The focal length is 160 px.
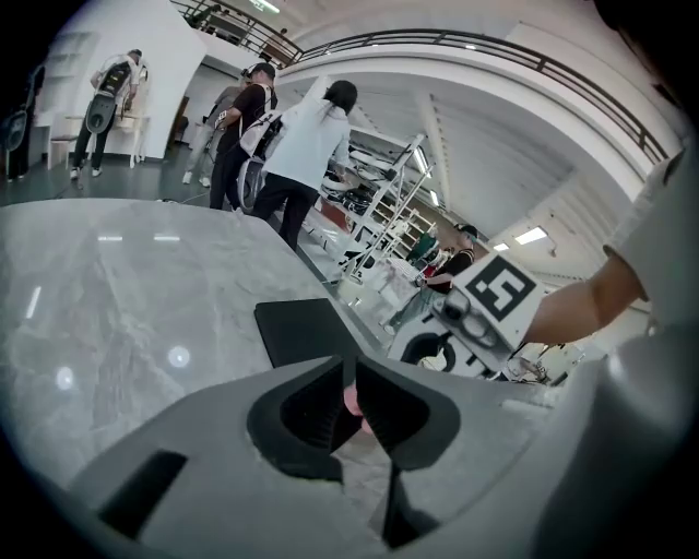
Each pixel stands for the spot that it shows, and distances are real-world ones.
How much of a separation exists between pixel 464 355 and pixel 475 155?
3483 mm

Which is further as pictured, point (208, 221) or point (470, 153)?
point (470, 153)

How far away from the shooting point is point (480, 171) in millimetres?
2323

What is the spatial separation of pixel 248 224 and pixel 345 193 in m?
1.633

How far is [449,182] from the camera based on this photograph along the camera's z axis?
12.042 ft

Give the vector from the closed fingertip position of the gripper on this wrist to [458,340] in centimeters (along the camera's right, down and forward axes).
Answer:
(10.8, 1.7, 4.1)

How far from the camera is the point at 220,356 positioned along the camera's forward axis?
151mm

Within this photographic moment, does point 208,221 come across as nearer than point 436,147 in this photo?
Yes

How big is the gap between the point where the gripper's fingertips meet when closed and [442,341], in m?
0.112

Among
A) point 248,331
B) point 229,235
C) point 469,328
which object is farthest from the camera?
point 229,235

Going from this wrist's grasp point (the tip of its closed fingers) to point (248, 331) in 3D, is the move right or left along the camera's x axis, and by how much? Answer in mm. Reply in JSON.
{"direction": "left", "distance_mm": 146}

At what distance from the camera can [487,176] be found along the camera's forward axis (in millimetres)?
2249

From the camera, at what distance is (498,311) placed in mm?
117

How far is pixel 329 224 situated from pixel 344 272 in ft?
2.617

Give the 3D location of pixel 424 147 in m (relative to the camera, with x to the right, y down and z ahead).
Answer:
(1.562, -2.669, 2.770)

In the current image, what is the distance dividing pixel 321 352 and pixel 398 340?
0.395 feet

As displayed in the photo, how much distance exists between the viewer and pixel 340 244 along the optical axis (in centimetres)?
201.8

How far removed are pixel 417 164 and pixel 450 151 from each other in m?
1.866

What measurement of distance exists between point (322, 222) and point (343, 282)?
0.956 metres

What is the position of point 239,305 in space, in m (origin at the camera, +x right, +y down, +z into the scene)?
(-0.165, 0.046, 0.219)

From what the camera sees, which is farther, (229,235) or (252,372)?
(229,235)

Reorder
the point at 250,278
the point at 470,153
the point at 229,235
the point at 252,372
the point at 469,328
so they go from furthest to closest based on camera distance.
the point at 470,153 → the point at 229,235 → the point at 250,278 → the point at 252,372 → the point at 469,328

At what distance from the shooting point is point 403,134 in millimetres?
2971

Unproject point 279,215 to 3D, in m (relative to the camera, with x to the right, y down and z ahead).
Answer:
(-1.190, -1.002, 2.562)

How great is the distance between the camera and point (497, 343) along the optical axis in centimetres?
12.3

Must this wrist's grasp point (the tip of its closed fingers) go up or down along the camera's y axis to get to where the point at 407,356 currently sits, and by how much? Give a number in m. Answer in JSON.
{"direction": "down", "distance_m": 0.037}

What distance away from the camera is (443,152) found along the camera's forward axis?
103.21 inches
